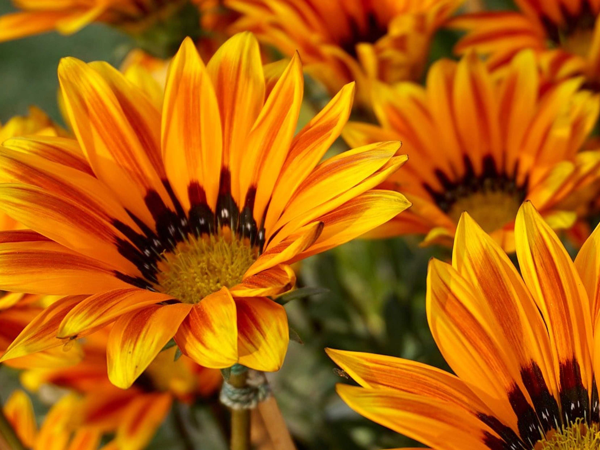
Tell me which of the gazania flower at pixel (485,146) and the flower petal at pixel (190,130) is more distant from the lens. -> the gazania flower
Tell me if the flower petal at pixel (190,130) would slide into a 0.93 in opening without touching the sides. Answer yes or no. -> yes
